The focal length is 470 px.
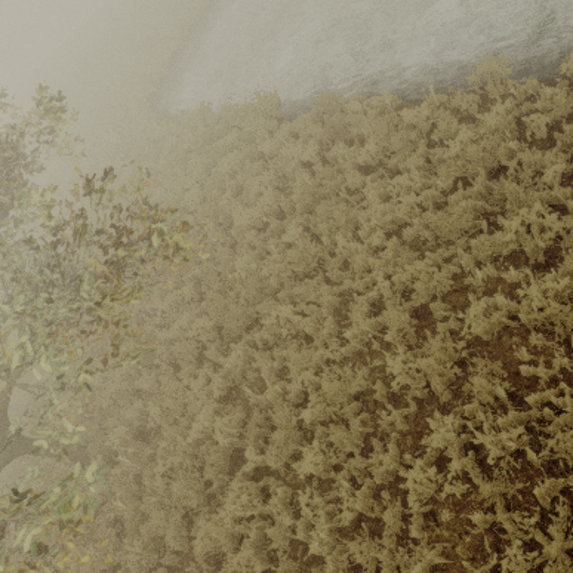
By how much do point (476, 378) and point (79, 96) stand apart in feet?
91.2

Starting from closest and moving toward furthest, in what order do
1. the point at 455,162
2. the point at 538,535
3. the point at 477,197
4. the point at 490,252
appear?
the point at 538,535
the point at 490,252
the point at 477,197
the point at 455,162

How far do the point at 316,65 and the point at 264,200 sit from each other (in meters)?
5.25

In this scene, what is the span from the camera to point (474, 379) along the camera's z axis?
239 inches

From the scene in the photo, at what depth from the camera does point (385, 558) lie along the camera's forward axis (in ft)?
20.0

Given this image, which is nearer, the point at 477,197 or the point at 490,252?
the point at 490,252

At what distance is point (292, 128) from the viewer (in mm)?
11124

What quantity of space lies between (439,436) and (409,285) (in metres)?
2.17

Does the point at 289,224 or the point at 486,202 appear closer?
the point at 486,202

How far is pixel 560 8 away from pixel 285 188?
20.0ft

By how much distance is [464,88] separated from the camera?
895cm

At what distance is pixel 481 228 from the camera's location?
7477 mm

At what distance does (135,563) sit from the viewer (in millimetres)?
7970

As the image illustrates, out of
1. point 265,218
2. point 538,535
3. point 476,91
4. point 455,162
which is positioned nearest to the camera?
point 538,535

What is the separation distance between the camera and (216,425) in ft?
26.9

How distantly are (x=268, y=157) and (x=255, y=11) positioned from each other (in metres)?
9.17

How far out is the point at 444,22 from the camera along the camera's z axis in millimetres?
10436

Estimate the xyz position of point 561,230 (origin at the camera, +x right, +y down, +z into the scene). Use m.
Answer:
(3.43, -0.77, 6.40)

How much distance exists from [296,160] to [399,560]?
7438mm

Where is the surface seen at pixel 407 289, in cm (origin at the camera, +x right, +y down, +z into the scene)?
(185, -1, 773)

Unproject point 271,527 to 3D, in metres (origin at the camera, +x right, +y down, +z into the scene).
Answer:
(-0.25, 3.17, 6.84)

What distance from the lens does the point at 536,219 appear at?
6445 mm

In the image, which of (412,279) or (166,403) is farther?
(166,403)
